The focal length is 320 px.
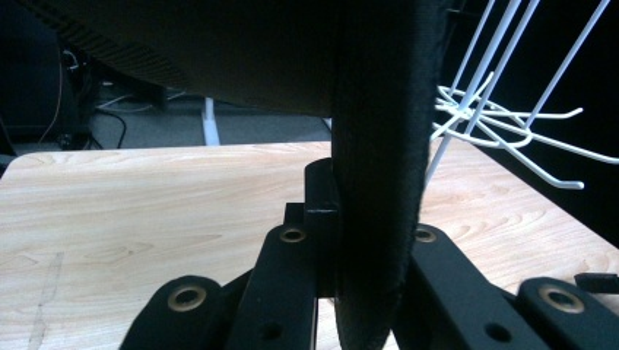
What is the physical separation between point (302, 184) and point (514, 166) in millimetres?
695

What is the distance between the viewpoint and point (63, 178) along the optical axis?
0.385 m

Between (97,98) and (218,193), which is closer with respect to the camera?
(218,193)

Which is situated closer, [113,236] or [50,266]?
[50,266]

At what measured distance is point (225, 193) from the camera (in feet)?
1.378

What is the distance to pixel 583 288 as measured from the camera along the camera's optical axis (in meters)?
0.388

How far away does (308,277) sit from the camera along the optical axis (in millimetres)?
63

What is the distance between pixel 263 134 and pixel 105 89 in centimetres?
90.4

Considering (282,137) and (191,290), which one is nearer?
(191,290)

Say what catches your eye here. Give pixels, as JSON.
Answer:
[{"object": "cap", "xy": [380, 181]}]

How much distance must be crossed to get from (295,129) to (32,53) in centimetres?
109.6

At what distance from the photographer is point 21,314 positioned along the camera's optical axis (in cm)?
25.4

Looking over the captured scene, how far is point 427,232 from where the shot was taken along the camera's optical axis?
7.8 cm

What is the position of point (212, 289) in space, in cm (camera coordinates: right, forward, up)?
(-1.8, 6.1, -2.2)

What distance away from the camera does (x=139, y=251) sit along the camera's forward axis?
1.057ft

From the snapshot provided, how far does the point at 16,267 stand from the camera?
0.285 meters

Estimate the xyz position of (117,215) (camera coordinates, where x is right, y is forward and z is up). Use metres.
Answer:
(-0.215, 0.355, -0.046)

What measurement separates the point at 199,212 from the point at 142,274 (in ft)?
0.327
